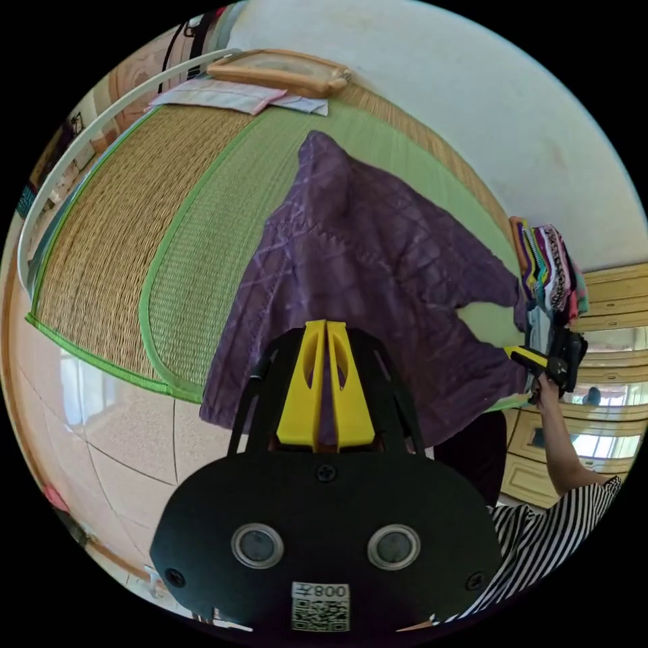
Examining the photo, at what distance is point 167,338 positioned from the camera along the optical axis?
0.203 m

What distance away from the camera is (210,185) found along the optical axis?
233mm

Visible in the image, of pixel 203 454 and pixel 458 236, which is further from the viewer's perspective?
pixel 203 454

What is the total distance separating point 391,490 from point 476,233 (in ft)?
2.861

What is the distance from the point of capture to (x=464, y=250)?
46.1 centimetres

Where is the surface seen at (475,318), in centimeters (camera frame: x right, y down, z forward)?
(45.7, -3.6, 48.2)

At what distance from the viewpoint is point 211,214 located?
234mm

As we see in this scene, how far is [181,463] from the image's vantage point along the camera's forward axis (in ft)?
2.379

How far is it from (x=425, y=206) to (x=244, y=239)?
463mm

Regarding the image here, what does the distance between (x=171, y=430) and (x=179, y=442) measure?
0.084m

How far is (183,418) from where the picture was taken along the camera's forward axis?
30.27 inches

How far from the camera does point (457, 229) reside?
1.517ft

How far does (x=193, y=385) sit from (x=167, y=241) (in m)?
0.218

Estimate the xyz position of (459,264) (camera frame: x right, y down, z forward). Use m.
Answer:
(0.363, -0.181, 0.432)

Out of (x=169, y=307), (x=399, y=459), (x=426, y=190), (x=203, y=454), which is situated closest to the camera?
(x=399, y=459)

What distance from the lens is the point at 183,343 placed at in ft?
0.702

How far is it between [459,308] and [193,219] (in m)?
0.614

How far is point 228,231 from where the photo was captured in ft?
0.808

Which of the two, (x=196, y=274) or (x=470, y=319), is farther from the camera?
(x=470, y=319)

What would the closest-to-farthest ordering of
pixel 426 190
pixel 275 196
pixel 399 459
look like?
pixel 399 459
pixel 275 196
pixel 426 190

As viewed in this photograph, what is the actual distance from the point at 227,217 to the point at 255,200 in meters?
0.057

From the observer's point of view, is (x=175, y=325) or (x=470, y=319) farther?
(x=470, y=319)

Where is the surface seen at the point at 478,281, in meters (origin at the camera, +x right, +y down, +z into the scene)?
(0.469, -0.150, 0.471)
